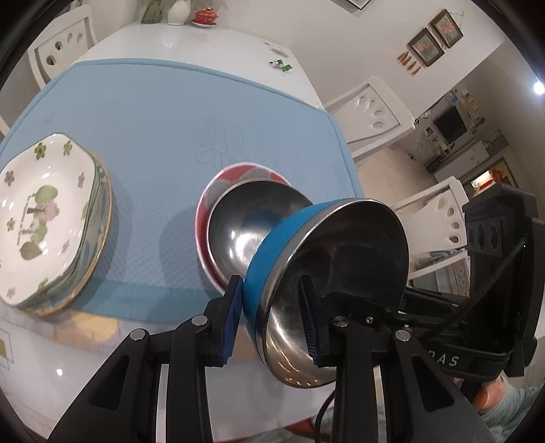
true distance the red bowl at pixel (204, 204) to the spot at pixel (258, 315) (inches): 4
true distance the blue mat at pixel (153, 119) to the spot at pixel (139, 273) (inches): 9
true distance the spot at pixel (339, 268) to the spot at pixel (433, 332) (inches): 3
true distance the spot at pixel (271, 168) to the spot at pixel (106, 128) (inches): 11
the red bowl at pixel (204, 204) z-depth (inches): 7
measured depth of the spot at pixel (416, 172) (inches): 128
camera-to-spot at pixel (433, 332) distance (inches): 3
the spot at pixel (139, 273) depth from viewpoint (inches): 7
